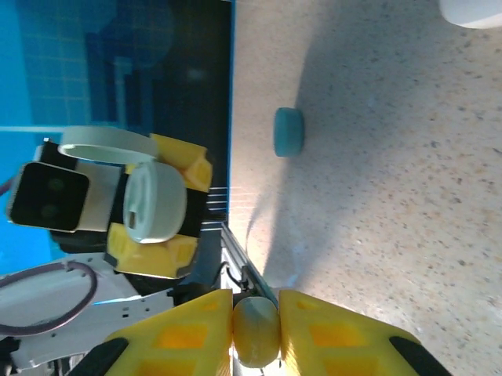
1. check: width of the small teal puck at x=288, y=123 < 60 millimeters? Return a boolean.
true
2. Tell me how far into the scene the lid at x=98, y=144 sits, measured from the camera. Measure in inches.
It's 4.8 inches away.
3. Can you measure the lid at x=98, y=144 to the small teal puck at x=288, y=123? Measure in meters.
Best guess: 0.258 meters.
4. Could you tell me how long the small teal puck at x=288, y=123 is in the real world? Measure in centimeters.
It measures roughly 5.5 centimeters.
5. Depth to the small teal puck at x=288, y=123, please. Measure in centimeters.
It's 35.2 centimeters away.
